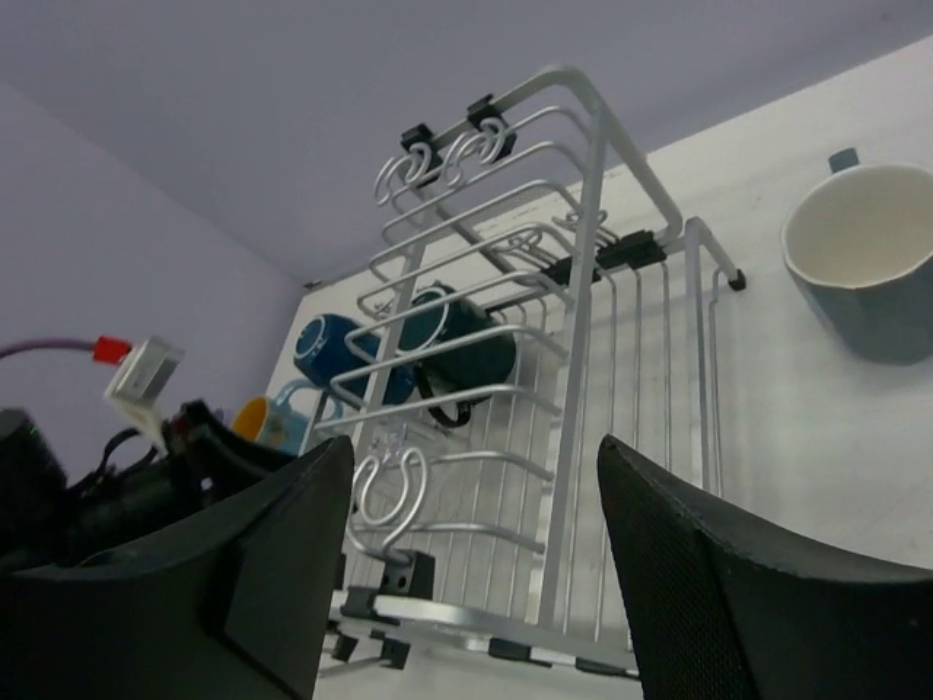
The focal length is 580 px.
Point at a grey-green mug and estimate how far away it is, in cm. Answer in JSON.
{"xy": [484, 363], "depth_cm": 50.0}
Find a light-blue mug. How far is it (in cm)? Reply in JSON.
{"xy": [267, 422], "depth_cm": 63.7}
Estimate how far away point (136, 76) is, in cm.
70.3
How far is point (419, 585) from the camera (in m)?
0.226
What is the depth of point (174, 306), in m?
0.889
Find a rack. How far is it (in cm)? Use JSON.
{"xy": [477, 546], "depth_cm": 51.1}
